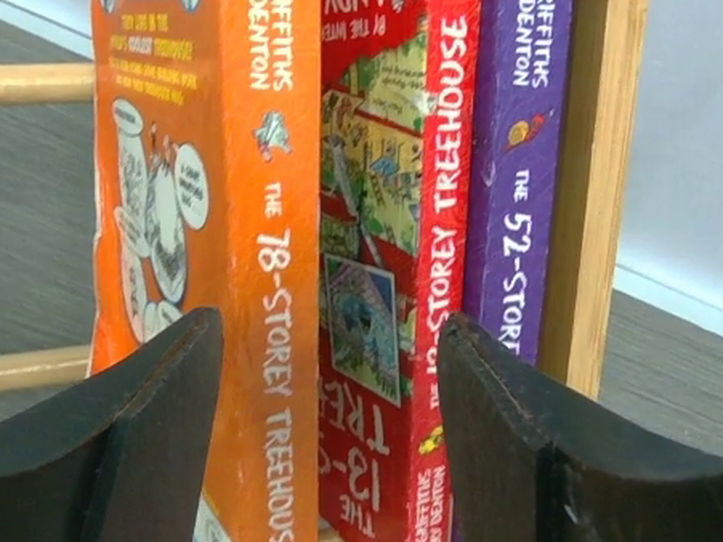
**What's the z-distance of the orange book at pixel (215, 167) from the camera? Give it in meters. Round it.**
About 0.15 meters.

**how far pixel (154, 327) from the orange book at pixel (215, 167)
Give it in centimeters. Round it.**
About 8 centimeters.

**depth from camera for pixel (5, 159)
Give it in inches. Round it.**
About 14 inches.

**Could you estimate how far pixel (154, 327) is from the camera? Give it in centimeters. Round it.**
About 22 centimeters.

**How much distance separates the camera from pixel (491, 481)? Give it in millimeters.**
About 98 millimeters.

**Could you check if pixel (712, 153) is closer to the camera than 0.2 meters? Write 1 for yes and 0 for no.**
0

